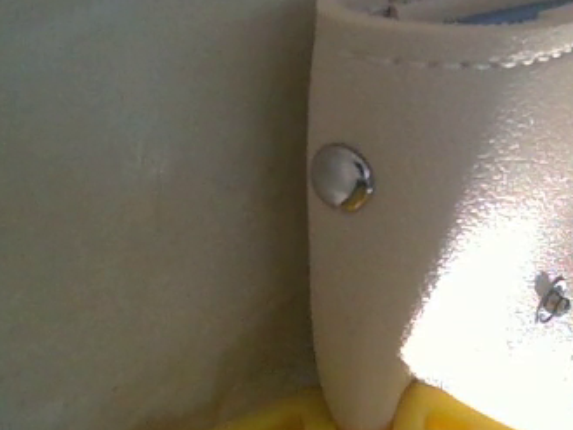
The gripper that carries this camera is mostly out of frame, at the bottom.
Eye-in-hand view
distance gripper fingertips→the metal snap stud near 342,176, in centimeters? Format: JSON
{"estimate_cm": 4.4}
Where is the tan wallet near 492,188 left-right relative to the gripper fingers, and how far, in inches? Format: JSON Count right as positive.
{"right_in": 0.5}
